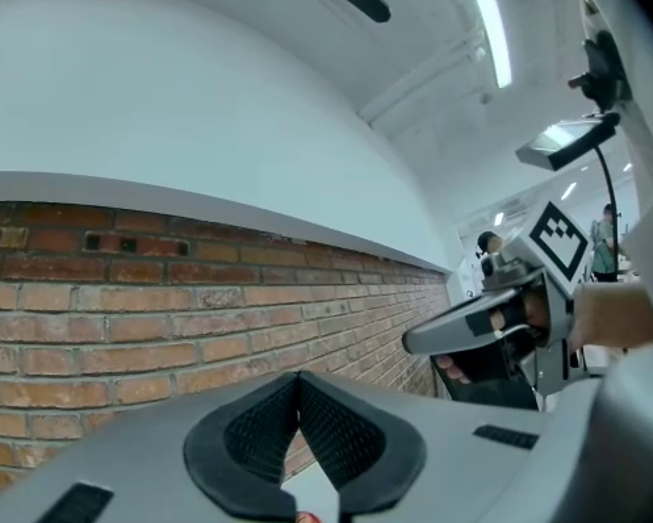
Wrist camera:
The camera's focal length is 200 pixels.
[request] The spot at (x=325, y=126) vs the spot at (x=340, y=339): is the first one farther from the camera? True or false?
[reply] true
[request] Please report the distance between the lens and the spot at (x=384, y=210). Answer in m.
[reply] 1.013 m
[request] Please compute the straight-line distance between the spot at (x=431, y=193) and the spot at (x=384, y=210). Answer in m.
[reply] 2.396 m
